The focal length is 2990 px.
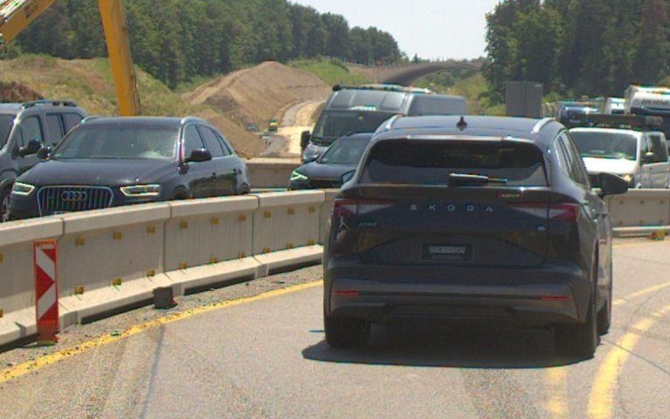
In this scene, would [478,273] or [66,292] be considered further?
[66,292]

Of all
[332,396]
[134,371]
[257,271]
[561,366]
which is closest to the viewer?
[332,396]

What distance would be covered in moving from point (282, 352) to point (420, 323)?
1.28 metres

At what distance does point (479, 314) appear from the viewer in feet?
61.6

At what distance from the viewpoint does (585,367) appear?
19.2 meters

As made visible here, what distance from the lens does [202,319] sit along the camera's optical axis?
22.7 meters

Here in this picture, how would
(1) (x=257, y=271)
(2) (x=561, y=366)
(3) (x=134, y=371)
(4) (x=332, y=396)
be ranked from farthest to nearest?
(1) (x=257, y=271), (2) (x=561, y=366), (3) (x=134, y=371), (4) (x=332, y=396)

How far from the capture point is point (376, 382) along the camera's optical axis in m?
17.7

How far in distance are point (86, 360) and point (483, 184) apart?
2.73 meters

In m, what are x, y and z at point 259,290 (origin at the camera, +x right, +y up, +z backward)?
(-0.68, -0.72, -26.61)

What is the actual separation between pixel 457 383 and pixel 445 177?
66.6 inches

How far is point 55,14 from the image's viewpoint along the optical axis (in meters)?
76.3

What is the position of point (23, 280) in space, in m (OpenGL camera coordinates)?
(-2.04, -0.46, -19.60)

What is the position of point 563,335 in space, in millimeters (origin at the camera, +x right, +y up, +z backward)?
(1465, -803, -19166)

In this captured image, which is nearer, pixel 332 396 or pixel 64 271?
pixel 332 396

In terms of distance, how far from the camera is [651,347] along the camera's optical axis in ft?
70.7

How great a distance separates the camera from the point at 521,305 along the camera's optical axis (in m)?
18.6

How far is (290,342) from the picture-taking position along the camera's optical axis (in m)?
20.7

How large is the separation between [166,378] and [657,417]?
3.07 meters

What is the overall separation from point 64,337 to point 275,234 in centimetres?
971

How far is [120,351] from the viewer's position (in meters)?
19.4

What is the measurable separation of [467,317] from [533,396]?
185 cm

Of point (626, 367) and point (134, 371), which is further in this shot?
point (626, 367)
